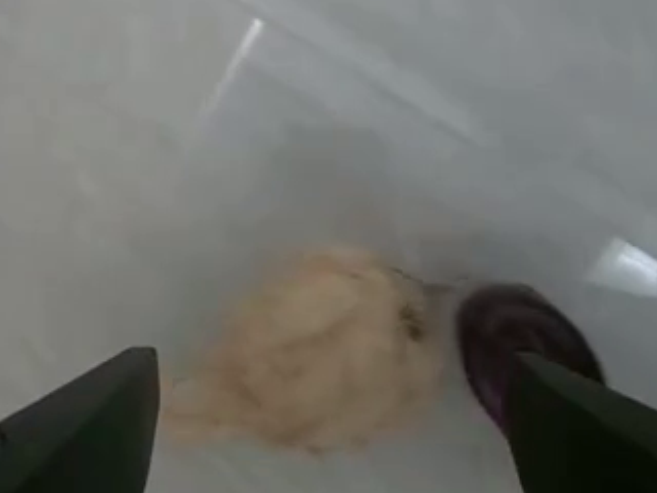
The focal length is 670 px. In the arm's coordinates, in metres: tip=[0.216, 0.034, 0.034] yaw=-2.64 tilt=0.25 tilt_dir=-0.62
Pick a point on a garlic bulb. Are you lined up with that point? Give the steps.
Garlic bulb: at (304, 356)
Where the gripper would land: (336, 359)
Error right in the picture ≈ -0.005 m
Error up in the picture ≈ 0.001 m
Picture right, in the arm's axes = (cos(yaw), sin(yaw)) = (cos(-2.64), sin(-2.64)) = (-0.877, -0.481)
Picture up, in the arm's axes = (-sin(yaw), cos(yaw)) = (0.481, -0.877)
Move = error right · picture right + error up · picture up = -0.005 · (-0.877, -0.481) + 0.001 · (0.481, -0.877) = (0.005, 0.002) m
Target = tip + move = (0.216, 0.034) + (0.005, 0.002) = (0.221, 0.036) m
Distance to move = √(0.005² + 0.002²) = 0.005 m
Lined up (within 0.02 m)? 0.005 < 0.02, so yes
